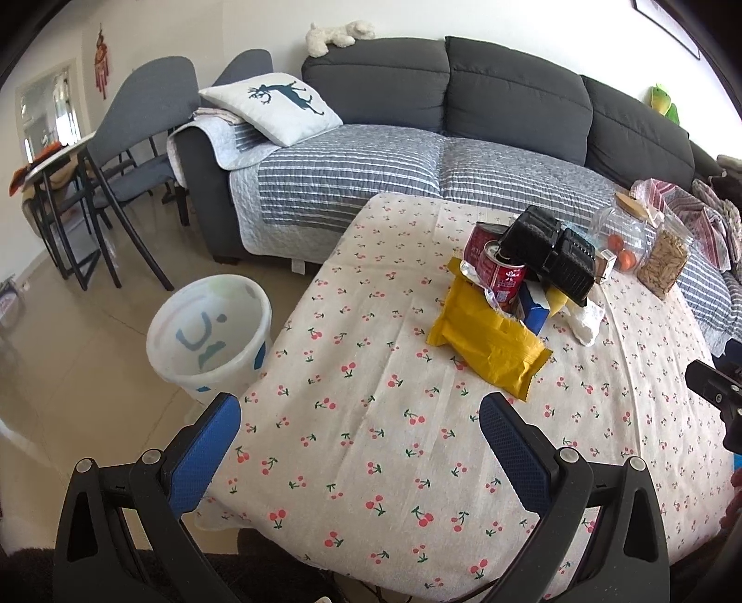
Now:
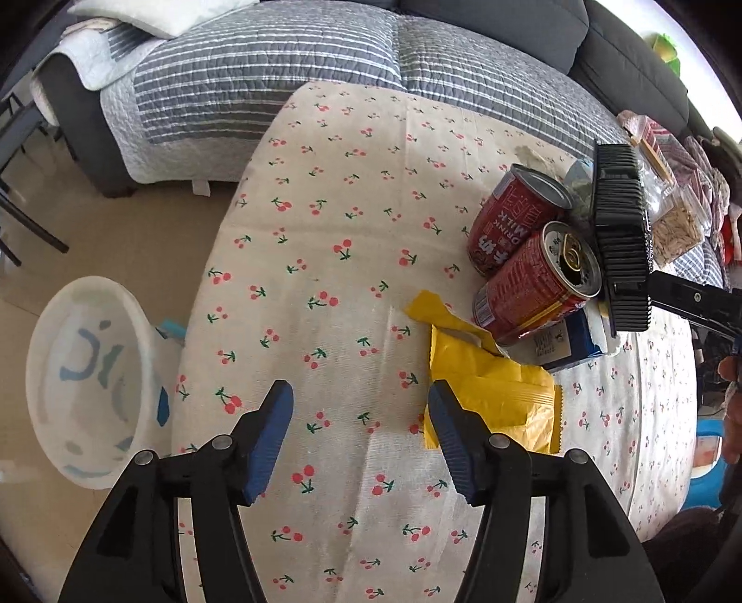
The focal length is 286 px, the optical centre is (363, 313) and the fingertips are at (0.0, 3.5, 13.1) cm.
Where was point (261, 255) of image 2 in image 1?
[346, 276]
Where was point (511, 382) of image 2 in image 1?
[493, 328]
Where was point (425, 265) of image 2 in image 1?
[436, 284]
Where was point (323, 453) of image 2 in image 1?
[363, 357]
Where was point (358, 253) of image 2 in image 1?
[399, 277]
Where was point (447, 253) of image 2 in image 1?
[450, 280]
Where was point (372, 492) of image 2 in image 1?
[387, 384]
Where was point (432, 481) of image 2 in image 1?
[429, 387]
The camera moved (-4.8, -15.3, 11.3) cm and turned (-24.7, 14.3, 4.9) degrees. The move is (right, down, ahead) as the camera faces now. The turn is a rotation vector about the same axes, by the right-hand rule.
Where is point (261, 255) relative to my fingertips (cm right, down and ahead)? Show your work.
Same point in image 1: (346, 276)
Lens distortion: small
Corrected for the turn = (346, 276) rotated by (24.7, -14.3, -4.9) degrees = (251, 132)
Shift in y = 132 - 255 = -123 px
Pixels from centre = 132 - 313 = -181 px
Depth = (focal length * move down - pixels from centre * move ahead) / shift = (286 * (-15.3) - (-181) * 11.3) / (-123) = (-4375.8 - (-2045.3)) / (-123) = -2330.5 / (-123) = 18.9 cm
Right of the camera ≈ -7.1 cm
Down from the camera ≈ -4.1 cm
Offset = (right, down, depth) - fingertips = (-7.1, -4.1, 18.9) - (0.0, 3.5, 13.1) = (-7.1, -7.6, 5.8) cm
Would the fingertips close on that exact spot? no
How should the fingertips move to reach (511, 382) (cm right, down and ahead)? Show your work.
Same point in image 1: (493, 328)
Lens distortion: large, but it has little effect on this depth
Corrected for the turn = (493, 328) rotated by (24.7, -14.3, -4.9) degrees = (415, 194)
Shift in y = 194 - 382 = -188 px
Pixels from centre = 194 - 313 = -119 px
Depth = (focal length * move down - pixels from centre * move ahead) / shift = (286 * (-15.3) - (-119) * 11.3) / (-188) = (-4375.8 - (-1344.7)) / (-188) = -3031.1 / (-188) = 16.1 cm
Right of the camera ≈ 9.4 cm
Down from the camera ≈ 4.4 cm
Offset = (right, down, depth) - fingertips = (9.4, 4.4, 16.1) - (0.0, 3.5, 13.1) = (9.4, 0.9, 3.0) cm
Would the fingertips close on that exact spot? no
